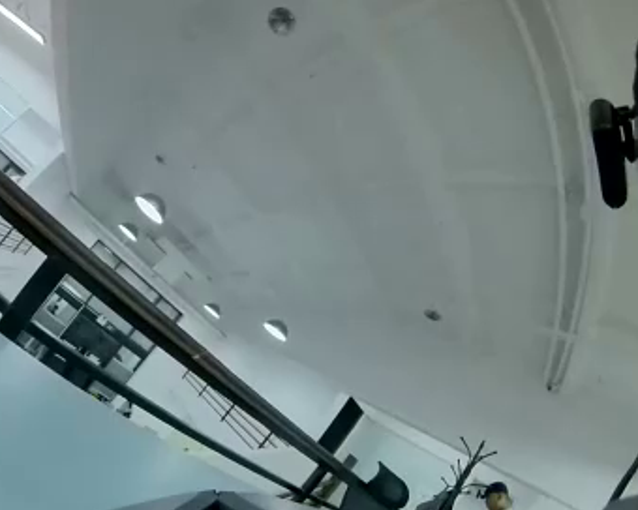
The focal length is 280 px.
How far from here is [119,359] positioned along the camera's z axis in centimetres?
576.4

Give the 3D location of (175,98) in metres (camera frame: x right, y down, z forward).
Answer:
(-1.525, -1.963, 3.088)

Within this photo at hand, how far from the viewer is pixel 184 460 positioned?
0.54 meters

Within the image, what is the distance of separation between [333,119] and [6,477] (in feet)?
10.43

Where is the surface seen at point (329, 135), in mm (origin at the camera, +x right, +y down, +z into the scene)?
(136, -1194, 2999)

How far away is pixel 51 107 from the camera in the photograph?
10.230 ft

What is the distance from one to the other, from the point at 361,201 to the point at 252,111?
4.919 feet

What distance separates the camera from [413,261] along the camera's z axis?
138.15 inches

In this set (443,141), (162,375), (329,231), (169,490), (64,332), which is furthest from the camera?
(162,375)

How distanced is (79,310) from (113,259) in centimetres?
158.9

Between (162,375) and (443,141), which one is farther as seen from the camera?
(162,375)

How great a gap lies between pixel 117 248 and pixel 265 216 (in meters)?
3.97

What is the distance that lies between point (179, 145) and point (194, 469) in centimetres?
404.5

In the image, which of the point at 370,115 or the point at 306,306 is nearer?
the point at 370,115

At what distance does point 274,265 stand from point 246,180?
1.47 meters

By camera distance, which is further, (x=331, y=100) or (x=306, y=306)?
(x=306, y=306)

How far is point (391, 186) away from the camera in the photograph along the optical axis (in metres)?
3.10

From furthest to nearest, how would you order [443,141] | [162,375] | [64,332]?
[162,375], [64,332], [443,141]

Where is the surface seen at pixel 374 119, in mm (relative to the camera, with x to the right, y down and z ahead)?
(533, -1240, 2729)

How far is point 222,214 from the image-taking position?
436.7 centimetres

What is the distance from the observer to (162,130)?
3492 millimetres

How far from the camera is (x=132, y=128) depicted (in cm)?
350.5

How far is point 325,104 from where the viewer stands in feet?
9.13
